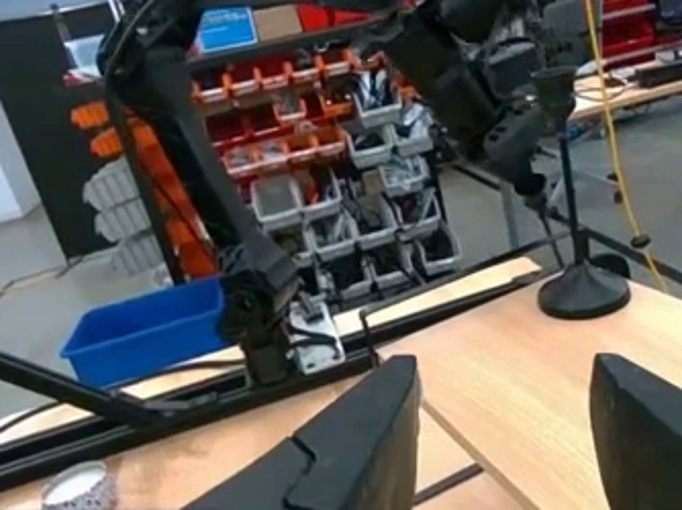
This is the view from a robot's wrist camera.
How far is the fingertip position from the black candlestick?
=> 38.4 cm
